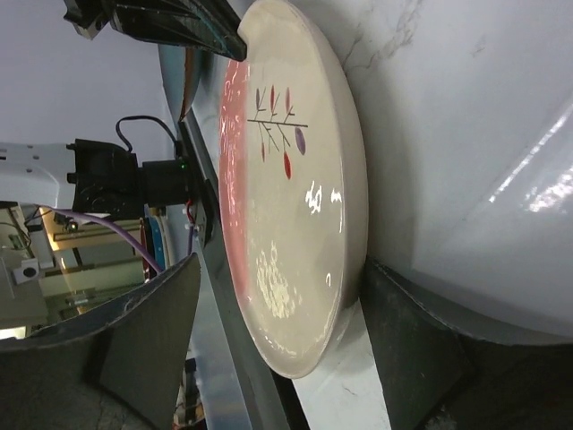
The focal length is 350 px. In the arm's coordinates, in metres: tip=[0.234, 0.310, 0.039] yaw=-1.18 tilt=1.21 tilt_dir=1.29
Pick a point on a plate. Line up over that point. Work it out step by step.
Plate: pixel (293, 188)
Where the gripper would land: (326, 255)
Error right in the image ≈ -0.036 m
Error up in the image ≈ 0.026 m
Image right, in the arm's axes = (cos(yaw), sin(yaw)) = (cos(-1.18), sin(-1.18)) = (0.381, -0.925)
Image up, in the arm's axes = (-sin(yaw), cos(yaw)) = (0.925, 0.381)
Move = error right × image right + error up × image up = -0.036 × (0.381, -0.925) + 0.026 × (0.925, 0.381) = (0.010, 0.043) m
Target = tip + move = (0.234, 0.310) + (0.010, 0.043) = (0.244, 0.353) m
Distance to move = √(0.010² + 0.043²) = 0.044 m
Lined up before the move (within 0.02 m)? 0.044 ≥ 0.02, so no
